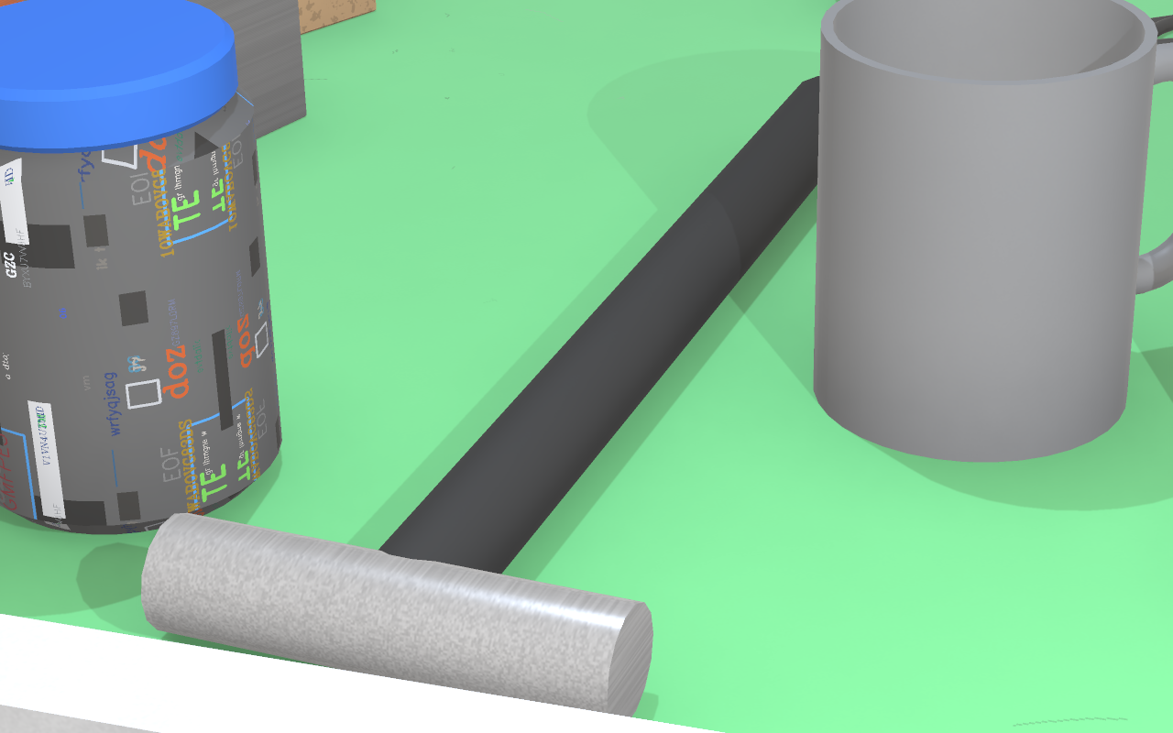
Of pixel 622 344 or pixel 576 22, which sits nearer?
pixel 622 344

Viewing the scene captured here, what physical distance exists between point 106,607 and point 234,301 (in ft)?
0.253

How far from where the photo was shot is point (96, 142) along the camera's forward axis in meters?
0.561

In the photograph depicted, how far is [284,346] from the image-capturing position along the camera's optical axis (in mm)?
698

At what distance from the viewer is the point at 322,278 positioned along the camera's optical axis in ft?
2.418

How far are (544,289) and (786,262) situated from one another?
0.236 feet

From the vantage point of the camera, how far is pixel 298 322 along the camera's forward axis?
71.1 centimetres

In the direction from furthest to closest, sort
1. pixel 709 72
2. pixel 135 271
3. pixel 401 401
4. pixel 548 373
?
1. pixel 709 72
2. pixel 401 401
3. pixel 548 373
4. pixel 135 271

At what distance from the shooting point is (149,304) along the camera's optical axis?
579 mm

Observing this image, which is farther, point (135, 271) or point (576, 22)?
point (576, 22)

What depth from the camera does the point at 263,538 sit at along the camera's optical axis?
55.4 centimetres

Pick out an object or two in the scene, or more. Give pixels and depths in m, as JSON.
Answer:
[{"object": "hammer", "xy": [499, 492], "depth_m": 0.576}]

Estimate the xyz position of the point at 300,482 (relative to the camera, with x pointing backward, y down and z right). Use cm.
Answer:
(-63.0, 2.9, -7.1)

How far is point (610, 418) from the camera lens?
24.59 inches

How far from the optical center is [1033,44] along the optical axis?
2.165 feet

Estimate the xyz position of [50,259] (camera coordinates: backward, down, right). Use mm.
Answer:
(-570, -24, -120)

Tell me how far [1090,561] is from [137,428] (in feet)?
0.734

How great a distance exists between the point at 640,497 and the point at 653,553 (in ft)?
0.087
